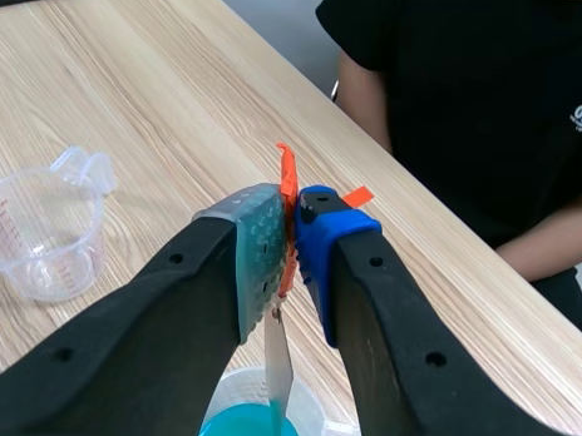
depth of pixel (329, 242) (mm)	99
depth of pixel (325, 14) (mm)	679
depth of pixel (381, 150) (mm)	601
depth of pixel (434, 282) (mm)	503
depth of pixel (315, 327) (mm)	460
